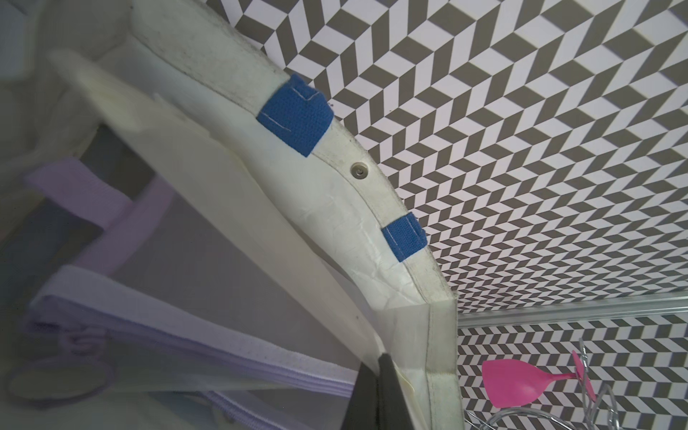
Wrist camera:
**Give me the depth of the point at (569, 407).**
53.0 centimetres

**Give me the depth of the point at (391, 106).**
28.0 centimetres

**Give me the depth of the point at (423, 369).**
22.6 centimetres

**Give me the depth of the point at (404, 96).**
27.1 centimetres

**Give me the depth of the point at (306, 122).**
15.3 centimetres

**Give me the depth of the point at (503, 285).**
57.0 centimetres

